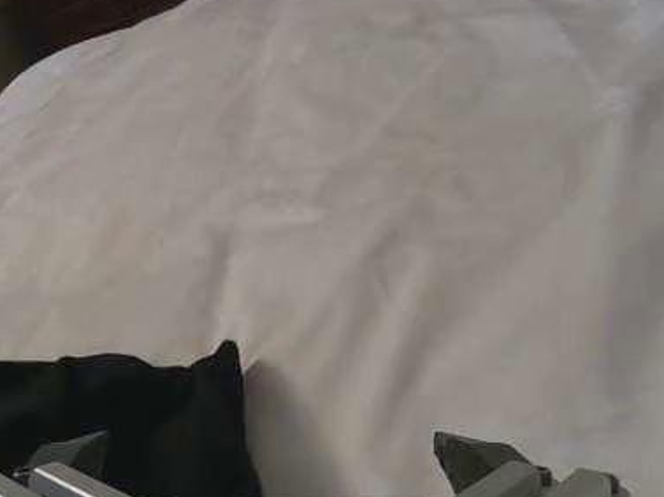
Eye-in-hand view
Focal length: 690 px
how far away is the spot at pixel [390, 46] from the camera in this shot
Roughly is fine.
64 cm
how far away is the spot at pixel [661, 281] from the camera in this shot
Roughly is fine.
28 cm
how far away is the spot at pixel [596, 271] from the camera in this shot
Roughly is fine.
30 cm
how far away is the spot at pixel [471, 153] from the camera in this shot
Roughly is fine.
43 cm
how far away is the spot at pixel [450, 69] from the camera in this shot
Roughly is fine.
56 cm
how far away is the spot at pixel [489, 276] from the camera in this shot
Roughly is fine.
31 cm
